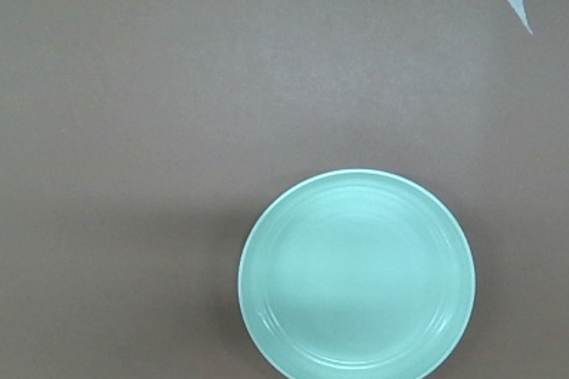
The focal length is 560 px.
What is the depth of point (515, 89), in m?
0.46
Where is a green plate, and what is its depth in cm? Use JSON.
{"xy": [357, 272], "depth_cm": 48.3}
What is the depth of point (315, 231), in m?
0.48
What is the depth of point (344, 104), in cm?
46.5
